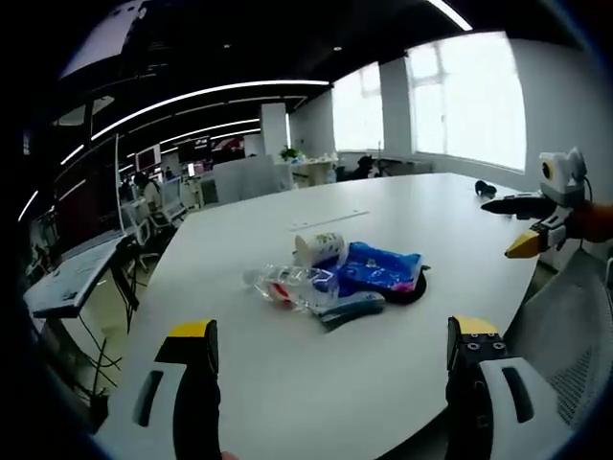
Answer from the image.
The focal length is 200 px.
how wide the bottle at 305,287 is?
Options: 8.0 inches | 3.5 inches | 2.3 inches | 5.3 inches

2.3 inches

